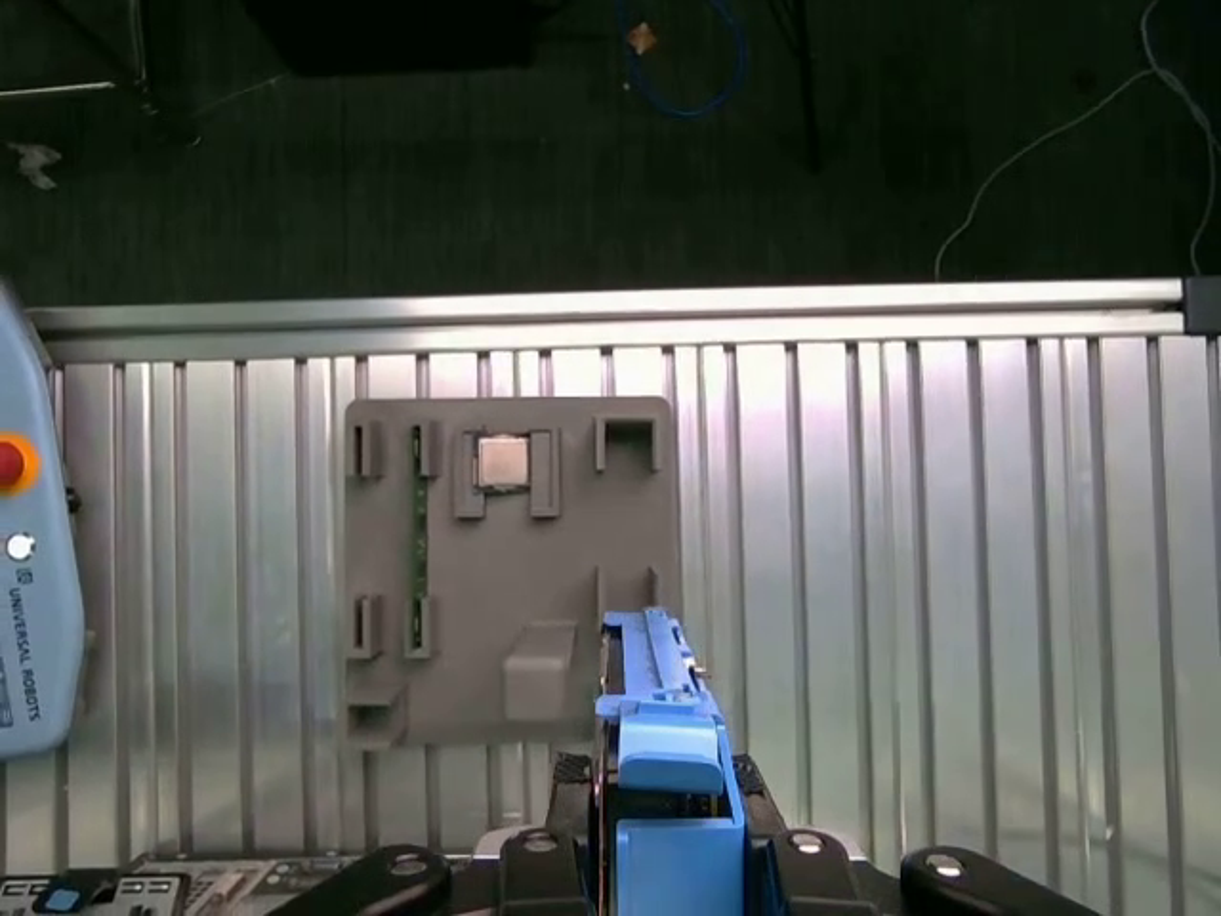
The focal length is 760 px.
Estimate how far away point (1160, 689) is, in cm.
48.5
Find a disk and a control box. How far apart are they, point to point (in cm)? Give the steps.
Disk: pixel (659, 716), depth ≈ 13.6 cm
Control box: pixel (29, 573), depth ≈ 44.2 cm
Difference across the image ≈ 35.4 cm
Depth difference = 44.2 - 13.6 = 30.6 cm
Total distance = √(difference across the image² + depth difference²) = √(35.4² + 30.6²) = 46.8 cm
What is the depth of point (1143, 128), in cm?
133.6
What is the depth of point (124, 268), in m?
1.295
